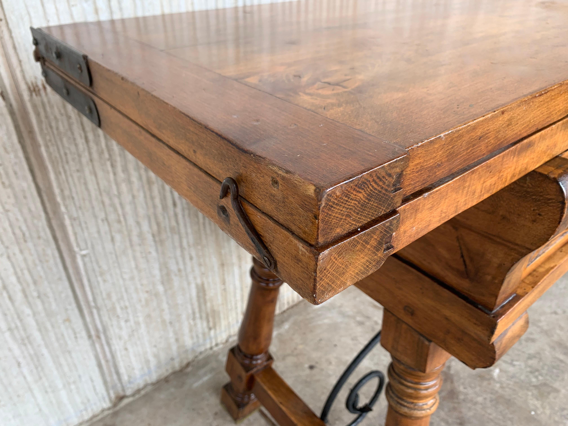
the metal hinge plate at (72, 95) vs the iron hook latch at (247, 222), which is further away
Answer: metal hinge plate
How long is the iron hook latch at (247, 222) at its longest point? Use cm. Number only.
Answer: 8.8
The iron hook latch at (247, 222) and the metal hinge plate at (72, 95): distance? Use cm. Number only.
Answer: 41.3
